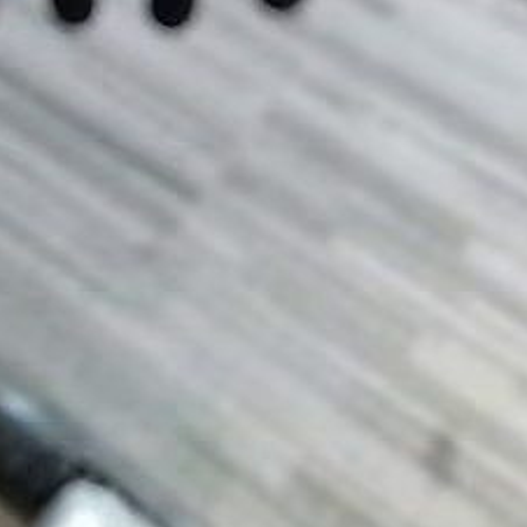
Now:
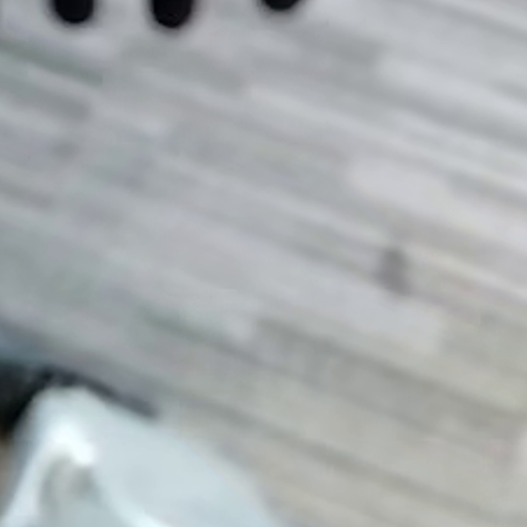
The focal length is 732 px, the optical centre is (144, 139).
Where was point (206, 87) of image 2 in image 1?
[292, 229]
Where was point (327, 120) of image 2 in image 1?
[403, 289]
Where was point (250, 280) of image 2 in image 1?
[295, 429]
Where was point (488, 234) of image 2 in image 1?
out of view
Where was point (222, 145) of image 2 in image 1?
[296, 288]
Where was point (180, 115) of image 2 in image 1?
[262, 249]
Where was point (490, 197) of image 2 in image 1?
out of view
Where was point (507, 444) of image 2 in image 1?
out of view
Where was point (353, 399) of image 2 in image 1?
out of view
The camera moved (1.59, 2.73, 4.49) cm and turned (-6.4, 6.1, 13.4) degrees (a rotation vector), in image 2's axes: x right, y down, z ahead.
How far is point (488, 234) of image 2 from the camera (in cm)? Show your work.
In image 1: out of view, so can't triangulate
Depth ≈ 62.3 cm
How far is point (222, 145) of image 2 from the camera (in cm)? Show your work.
In image 1: (296, 288)
Lens distortion: small
Without the rotation = (296, 288) rotated by (6.4, -6.1, -13.4) degrees = (235, 174)
Parallax in y = 174 - 145 = 29 px
Pixels from centre = 174 - 139 = 35 px
Depth = (focal length · move down - pixels from centre · move ahead) / parallax = (732 · 2.73 - 35 · 4.49) / 29 = (1998.36 - 157.15) / 29 = 1841.21 / 29 = 63.5 cm
